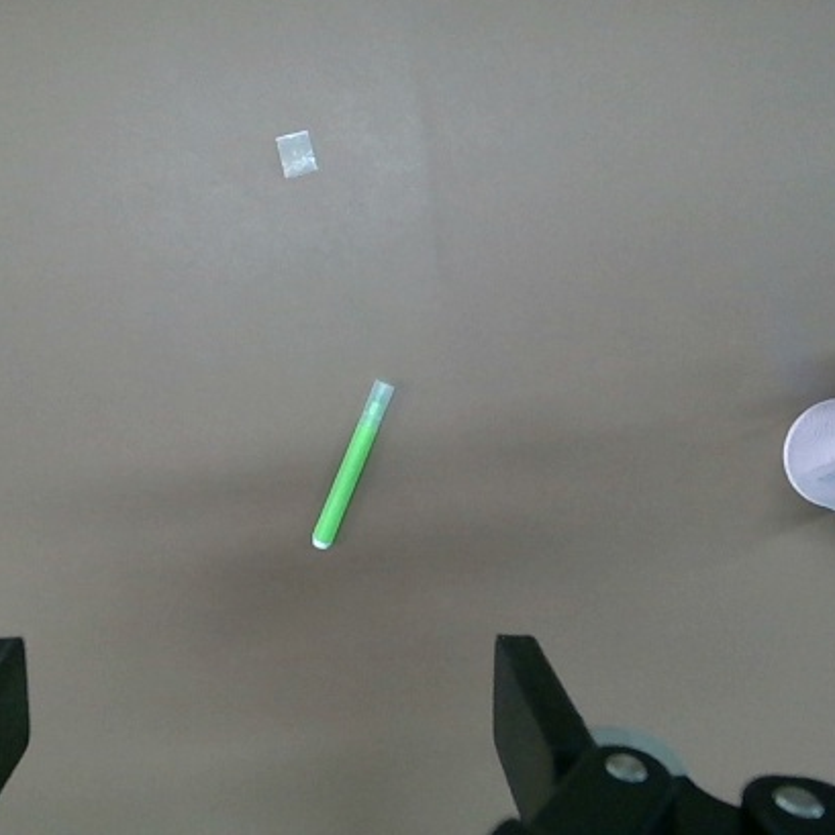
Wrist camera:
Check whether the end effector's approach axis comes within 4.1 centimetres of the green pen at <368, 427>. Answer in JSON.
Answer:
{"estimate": false}
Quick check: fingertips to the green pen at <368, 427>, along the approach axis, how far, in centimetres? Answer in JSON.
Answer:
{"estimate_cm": 41.0}
